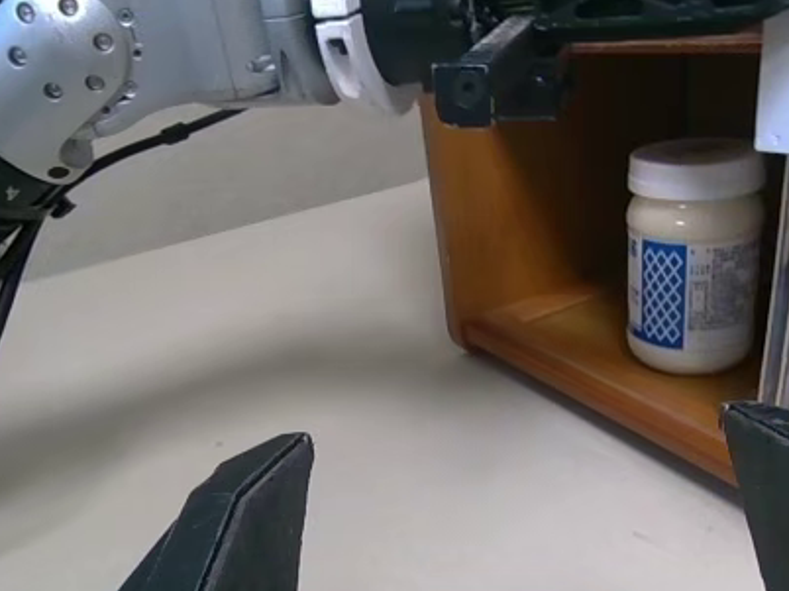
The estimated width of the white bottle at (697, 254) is 4.8cm.
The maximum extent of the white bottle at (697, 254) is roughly 9.2cm.
